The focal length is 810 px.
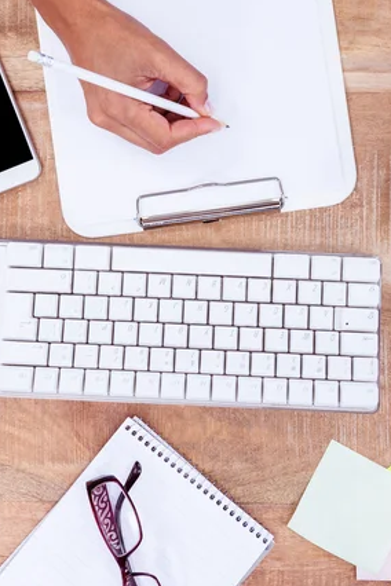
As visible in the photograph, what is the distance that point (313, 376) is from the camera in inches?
32.4

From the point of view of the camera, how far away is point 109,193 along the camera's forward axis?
85 cm

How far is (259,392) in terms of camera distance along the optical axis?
82 cm

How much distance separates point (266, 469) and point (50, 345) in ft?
0.85

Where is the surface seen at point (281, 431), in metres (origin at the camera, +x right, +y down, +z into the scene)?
(0.09, 0.14, 0.86)

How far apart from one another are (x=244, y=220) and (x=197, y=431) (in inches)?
8.9

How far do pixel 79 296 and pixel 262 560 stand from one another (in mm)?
332

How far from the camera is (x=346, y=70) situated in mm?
849

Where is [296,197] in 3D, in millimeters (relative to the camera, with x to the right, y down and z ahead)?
(105, -99, 844)

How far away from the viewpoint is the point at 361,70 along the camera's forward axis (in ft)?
2.79

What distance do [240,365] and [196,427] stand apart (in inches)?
3.5

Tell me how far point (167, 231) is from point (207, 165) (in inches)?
3.2

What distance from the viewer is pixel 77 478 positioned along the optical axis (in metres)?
0.85

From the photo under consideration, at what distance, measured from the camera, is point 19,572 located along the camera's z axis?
84 cm

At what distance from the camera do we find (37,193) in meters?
0.85

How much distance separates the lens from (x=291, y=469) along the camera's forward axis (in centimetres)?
86

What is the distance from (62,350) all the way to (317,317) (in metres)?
0.26

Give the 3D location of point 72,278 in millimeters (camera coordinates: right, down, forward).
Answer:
(-125, -15, 821)
